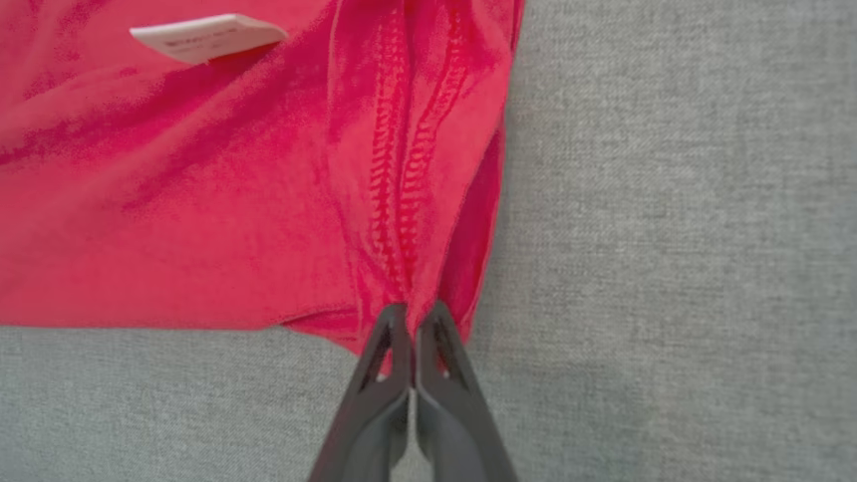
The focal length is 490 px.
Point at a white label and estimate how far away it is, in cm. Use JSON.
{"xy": [205, 38], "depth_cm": 15.1}
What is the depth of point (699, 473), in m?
0.108
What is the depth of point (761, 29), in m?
0.114
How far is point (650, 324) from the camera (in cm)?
11.3
